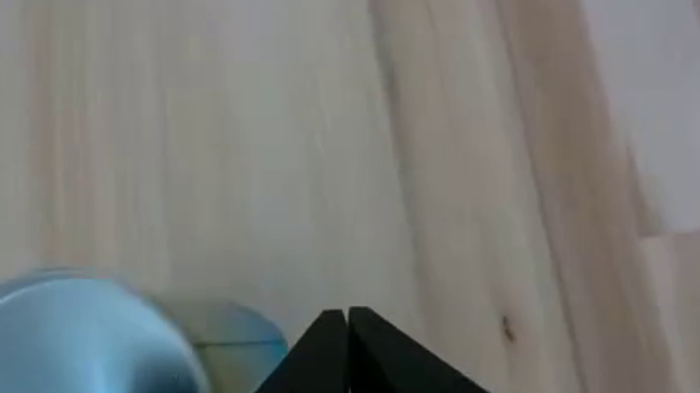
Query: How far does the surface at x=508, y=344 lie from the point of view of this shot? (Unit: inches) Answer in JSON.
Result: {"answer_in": 8.8}
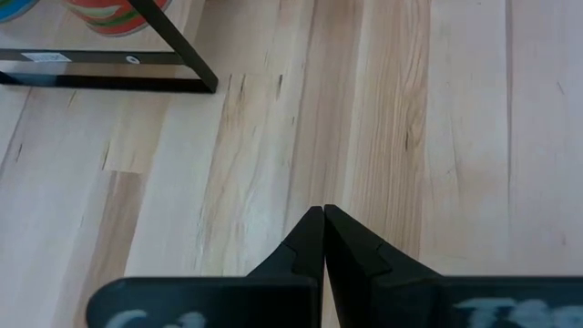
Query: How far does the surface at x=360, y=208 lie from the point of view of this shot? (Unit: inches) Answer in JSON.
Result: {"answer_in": 6.8}
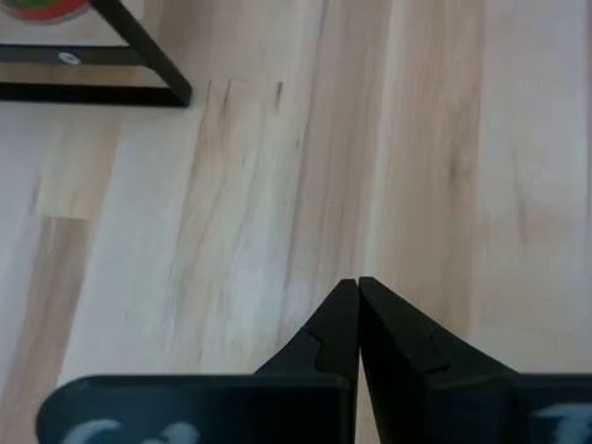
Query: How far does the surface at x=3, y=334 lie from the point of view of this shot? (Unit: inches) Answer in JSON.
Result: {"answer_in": 7.8}
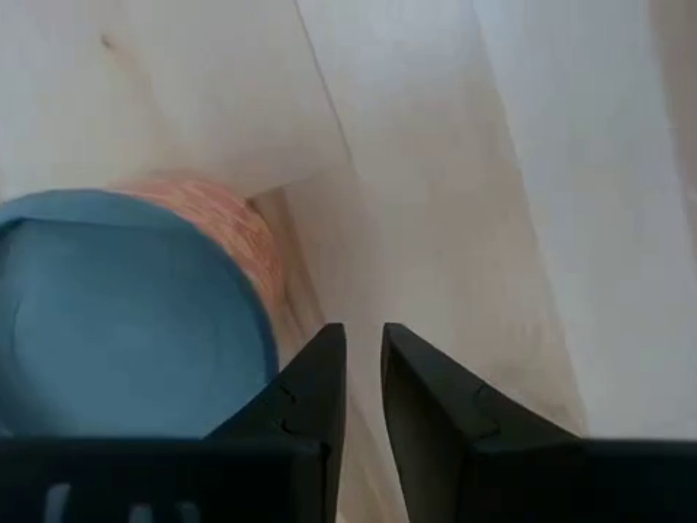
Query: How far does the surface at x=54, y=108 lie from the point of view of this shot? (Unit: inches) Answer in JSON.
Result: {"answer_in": 4.7}
